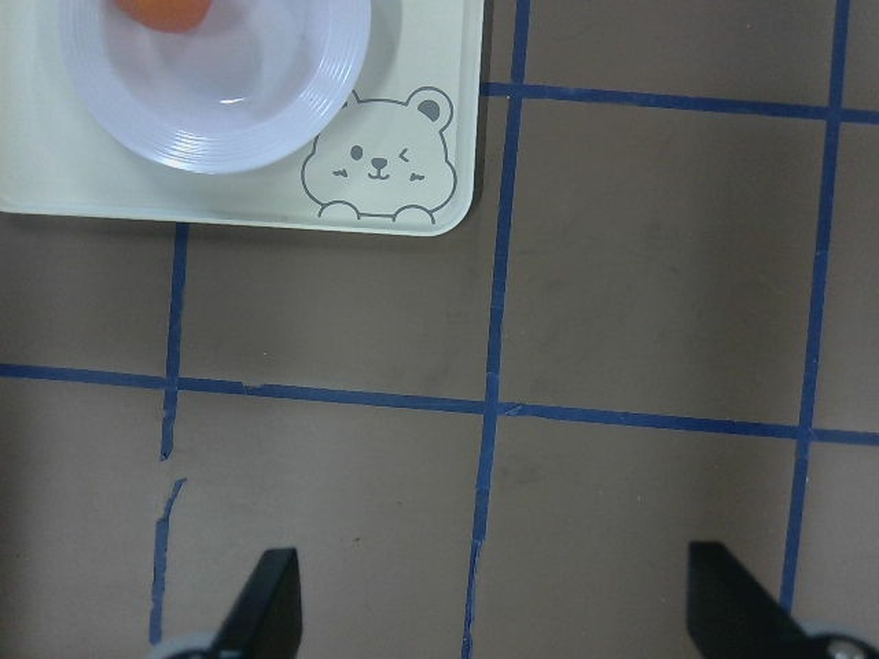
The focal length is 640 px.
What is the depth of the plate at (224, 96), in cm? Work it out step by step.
Real span ≈ 20.0 cm
Edges: (74, 86), (353, 86)
Apparent span = 353 − 74 = 279 px
Depth = focal length × real span / apparent span = 640 × 20.0 / 279 = 45.9 cm
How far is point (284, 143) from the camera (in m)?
0.476
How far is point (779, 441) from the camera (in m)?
0.484
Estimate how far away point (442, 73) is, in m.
0.473
